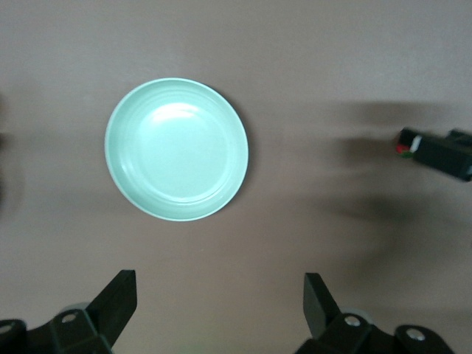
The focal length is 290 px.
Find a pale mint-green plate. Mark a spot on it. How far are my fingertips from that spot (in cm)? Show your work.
Where the fingertips would meet: pixel (220, 288), depth ≈ 16.4 cm
Pale mint-green plate: pixel (175, 140), depth ≈ 41.0 cm
Forward = object depth − fingertip depth = 41.0 − 16.4 = 24.6 cm
Right of the fingertips ≈ -7.9 cm
Down from the fingertips ≈ -11.9 cm
Distance = √(forward² + right² + down²) = √(24.6² + (-7.9)² + (-11.9)²) = 28.4 cm
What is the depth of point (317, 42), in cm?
37.0
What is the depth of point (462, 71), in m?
0.369
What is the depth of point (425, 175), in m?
0.405
